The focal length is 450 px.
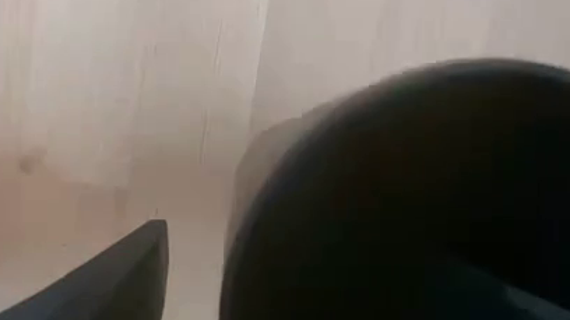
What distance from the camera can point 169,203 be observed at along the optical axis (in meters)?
0.187

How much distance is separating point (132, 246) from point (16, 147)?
0.394 feet

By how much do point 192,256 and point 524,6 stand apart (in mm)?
174

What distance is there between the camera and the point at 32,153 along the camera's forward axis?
6.95 inches

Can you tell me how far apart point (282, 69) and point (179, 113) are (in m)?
0.047

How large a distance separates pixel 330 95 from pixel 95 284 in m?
0.141

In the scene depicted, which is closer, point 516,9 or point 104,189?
point 104,189

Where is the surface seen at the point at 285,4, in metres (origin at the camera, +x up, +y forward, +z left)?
(0.063, 0.189, 0.000)

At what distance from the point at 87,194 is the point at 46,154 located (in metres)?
0.024

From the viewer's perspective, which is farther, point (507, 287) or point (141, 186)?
point (141, 186)

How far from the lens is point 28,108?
0.575ft

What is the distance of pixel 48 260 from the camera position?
7.09 inches

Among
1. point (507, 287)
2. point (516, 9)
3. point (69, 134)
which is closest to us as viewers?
point (507, 287)

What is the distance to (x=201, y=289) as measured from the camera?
0.191 meters

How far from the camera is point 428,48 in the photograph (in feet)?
0.653

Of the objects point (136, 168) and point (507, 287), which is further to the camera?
point (136, 168)

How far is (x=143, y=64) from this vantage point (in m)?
0.181

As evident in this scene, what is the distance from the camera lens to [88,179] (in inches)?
7.12

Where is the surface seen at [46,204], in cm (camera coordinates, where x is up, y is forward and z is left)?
(-1.9, 17.9, 10.1)

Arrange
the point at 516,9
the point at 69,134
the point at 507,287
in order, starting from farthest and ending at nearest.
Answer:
the point at 516,9 > the point at 69,134 > the point at 507,287

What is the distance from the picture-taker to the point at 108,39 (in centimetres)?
17.9

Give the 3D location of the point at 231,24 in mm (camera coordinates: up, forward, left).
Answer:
(55, 186, 22)

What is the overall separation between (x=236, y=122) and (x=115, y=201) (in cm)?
6.1
